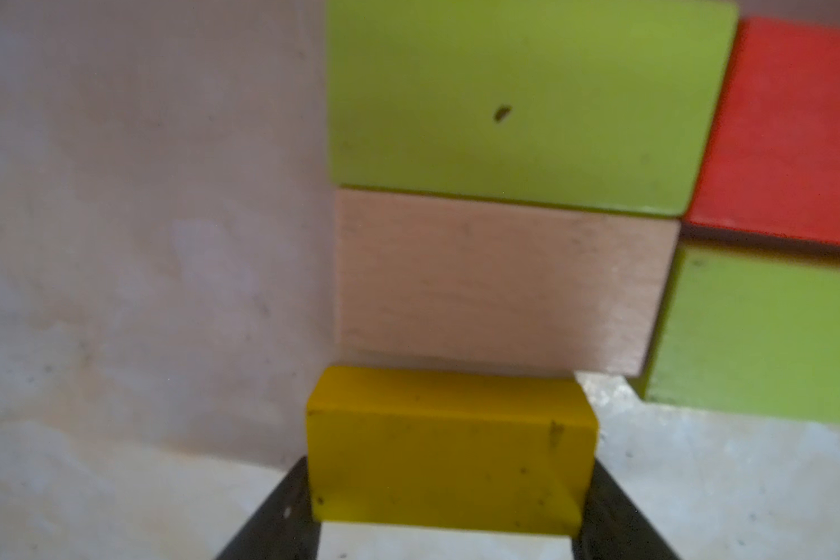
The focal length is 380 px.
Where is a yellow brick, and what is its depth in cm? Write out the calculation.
Position in the image: (451, 450)
Endpoints: (308, 441), (593, 457)
Apparent size = √((593 - 308)² + (457 - 441)²) = 285 px
Real size ≈ 5.8 cm
Depth = focal length × real size / apparent size = 380 × 5.8 / 285 = 7.7 cm
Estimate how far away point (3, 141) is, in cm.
7.7
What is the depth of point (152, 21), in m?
0.07
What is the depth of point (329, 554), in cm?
10.9
